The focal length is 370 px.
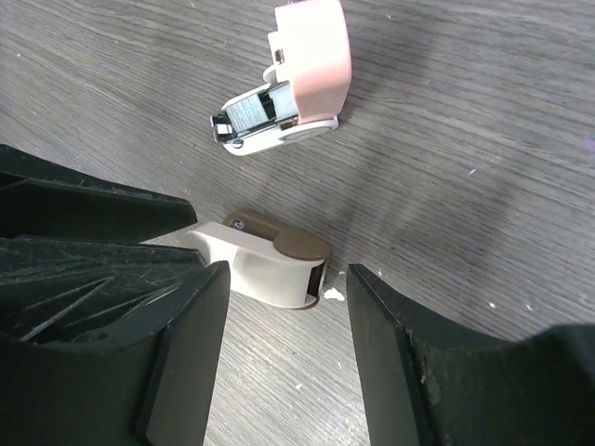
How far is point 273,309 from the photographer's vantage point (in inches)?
7.82

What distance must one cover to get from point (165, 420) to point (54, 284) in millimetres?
69

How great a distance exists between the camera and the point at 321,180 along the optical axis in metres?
0.166

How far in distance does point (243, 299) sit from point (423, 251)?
0.107 metres

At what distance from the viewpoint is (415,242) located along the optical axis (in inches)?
5.86

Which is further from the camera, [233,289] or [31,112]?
[31,112]

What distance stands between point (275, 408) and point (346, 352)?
6.8cm

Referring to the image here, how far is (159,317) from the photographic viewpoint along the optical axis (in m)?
0.089

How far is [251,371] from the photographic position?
0.717 ft

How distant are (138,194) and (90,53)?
0.148m

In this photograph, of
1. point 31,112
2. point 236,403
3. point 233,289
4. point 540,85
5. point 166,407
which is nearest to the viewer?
point 166,407

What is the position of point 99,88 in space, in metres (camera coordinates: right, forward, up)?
(-0.129, 0.242, 0.093)

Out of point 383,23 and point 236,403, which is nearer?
point 383,23

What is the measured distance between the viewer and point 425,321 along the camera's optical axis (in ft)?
0.277

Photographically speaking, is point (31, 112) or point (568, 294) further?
point (31, 112)

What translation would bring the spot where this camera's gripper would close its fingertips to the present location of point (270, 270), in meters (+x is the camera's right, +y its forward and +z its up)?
(-0.007, 0.002, 0.000)

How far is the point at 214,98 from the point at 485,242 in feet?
0.475

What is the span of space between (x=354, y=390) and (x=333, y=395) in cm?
1.4

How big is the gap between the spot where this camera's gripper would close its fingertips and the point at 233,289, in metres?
0.028

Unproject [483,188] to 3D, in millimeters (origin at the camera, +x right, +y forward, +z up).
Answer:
(69, 131, 14)

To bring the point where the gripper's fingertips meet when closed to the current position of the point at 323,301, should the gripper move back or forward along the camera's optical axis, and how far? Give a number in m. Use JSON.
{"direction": "forward", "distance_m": 0.030}

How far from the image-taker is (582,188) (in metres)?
0.116

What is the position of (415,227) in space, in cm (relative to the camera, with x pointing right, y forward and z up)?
(5.0, 14.7, 0.0)

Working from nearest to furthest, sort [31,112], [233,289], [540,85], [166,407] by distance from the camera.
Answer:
[166,407]
[540,85]
[233,289]
[31,112]

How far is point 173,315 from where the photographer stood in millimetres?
89

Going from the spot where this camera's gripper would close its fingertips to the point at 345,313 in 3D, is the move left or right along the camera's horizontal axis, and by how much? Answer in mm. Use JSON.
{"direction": "right", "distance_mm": 27}

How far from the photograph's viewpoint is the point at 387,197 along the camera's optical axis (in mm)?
151
